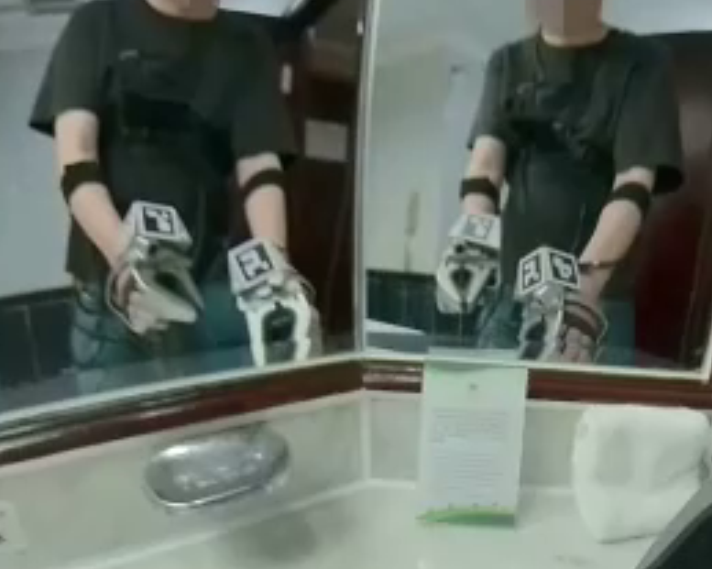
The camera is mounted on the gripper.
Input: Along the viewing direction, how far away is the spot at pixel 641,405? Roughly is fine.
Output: Roughly 0.31 meters.
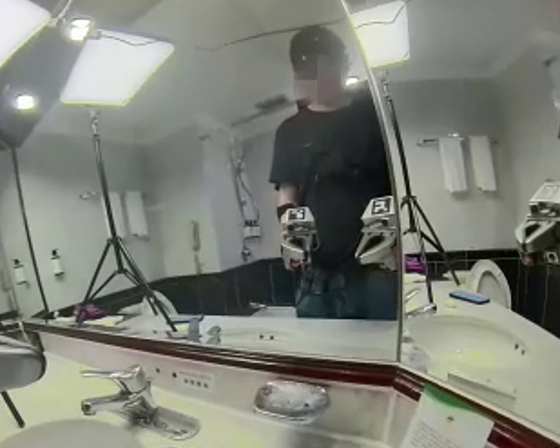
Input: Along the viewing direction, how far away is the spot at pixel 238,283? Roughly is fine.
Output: Roughly 2.37 meters.
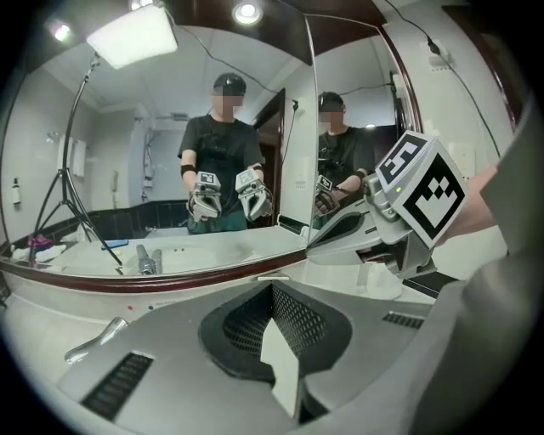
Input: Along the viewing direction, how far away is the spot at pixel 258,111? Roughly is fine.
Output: Roughly 1.18 meters.
